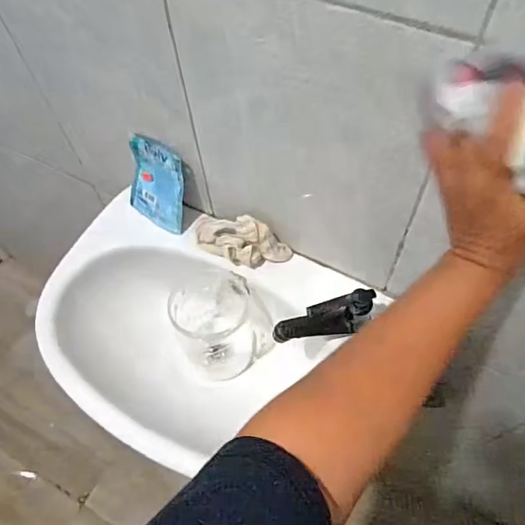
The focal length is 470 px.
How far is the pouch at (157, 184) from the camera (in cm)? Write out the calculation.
Endpoints: (157, 140), (159, 227)
Real span: about 11.2 cm
Apparent span = sqrt((159 - 157)^2 + (227 - 140)^2) = 87 px
Distance = focal length * real span / apparent span = 470 * 11.2 / 87 = 60.5 cm
